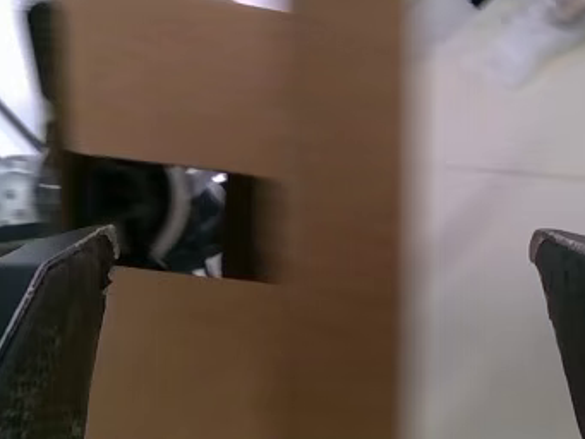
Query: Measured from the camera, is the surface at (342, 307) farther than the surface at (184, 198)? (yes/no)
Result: No.
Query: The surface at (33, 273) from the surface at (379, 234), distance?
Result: 48mm.
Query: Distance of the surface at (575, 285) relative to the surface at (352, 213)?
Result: 31mm.
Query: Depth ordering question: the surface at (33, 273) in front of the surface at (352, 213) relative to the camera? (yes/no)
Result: Yes.
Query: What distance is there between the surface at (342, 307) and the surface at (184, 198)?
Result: 159mm.
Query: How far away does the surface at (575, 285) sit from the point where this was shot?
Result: 90mm.
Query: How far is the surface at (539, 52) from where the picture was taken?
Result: 628mm.
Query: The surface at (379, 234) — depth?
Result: 98mm.
